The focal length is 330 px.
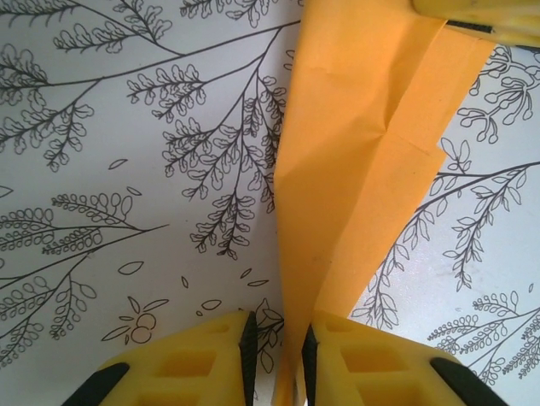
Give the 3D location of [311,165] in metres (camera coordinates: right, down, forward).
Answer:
(0.011, -0.010, 0.091)

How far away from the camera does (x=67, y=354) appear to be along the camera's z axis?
8.8 cm

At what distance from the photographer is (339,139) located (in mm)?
91

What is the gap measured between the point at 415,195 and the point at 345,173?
0.93 inches

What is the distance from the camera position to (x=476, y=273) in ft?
0.34

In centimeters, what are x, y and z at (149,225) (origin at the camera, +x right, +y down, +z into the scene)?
(-3.2, 0.6, 8.8)

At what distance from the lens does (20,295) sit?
0.278ft

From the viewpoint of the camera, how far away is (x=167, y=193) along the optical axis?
0.09 meters

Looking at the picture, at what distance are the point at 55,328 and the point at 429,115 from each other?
11.8 centimetres

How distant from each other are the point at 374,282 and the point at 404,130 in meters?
0.04

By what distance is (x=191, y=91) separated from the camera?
0.09 meters

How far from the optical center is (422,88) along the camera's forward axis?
9.2 centimetres

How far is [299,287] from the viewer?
0.09 metres

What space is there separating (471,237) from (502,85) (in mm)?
47

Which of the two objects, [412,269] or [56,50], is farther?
[412,269]

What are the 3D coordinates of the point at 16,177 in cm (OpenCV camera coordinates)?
(-6.3, -0.6, 8.2)

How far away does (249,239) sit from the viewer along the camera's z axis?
92 mm

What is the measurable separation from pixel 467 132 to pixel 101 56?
4.13 inches

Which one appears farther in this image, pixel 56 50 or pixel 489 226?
pixel 489 226
